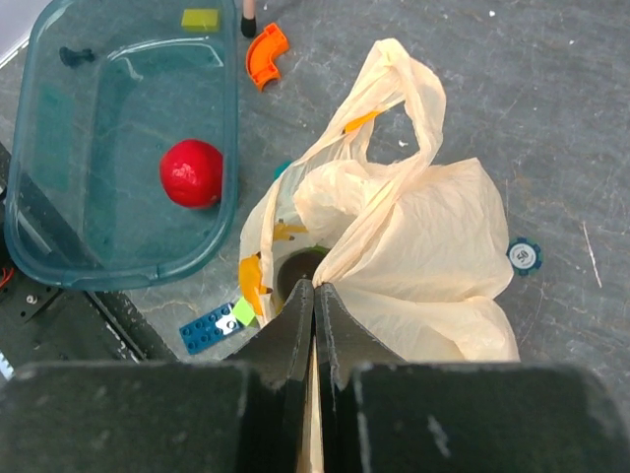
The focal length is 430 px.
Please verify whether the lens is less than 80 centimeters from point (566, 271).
Yep.
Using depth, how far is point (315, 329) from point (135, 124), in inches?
20.8 inches.
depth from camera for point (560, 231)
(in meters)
0.443 meters.
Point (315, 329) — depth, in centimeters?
10.3 centimeters.
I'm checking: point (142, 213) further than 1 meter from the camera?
Nope.
